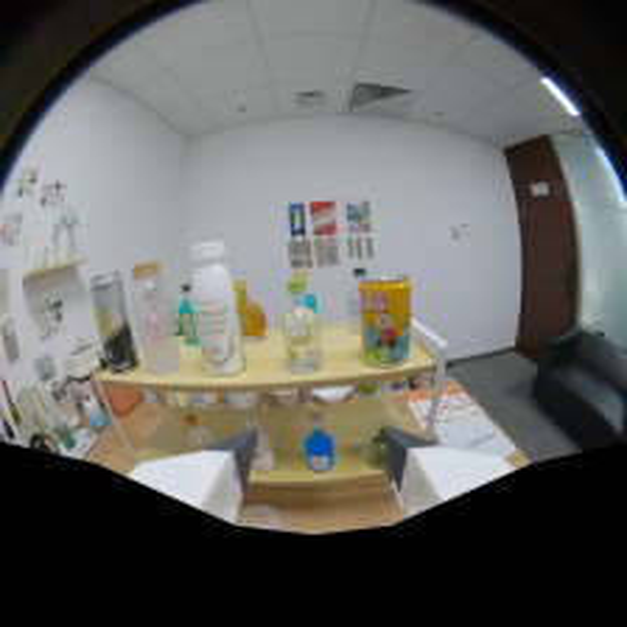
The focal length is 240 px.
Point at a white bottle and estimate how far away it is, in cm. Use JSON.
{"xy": [214, 309], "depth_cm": 24.2}
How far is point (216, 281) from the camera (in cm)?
24.1
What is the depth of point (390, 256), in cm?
202.1
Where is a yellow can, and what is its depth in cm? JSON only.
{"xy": [384, 320], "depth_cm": 23.7}
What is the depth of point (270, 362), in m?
0.293
